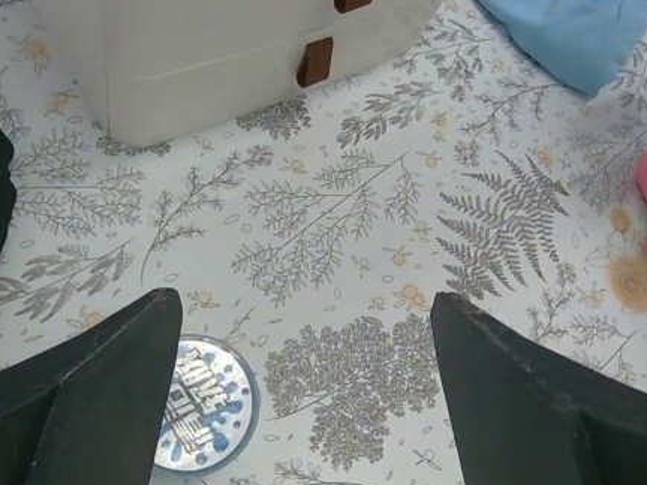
What distance separates the spot at pixel column 569, row 228 from the camera?
Roughly 0.469 m
How much distance separates the camera from the spot at pixel column 30, row 277?
Roughly 0.332 m
Give me the depth of the spot at pixel column 438, row 96.
Roughly 0.478 m
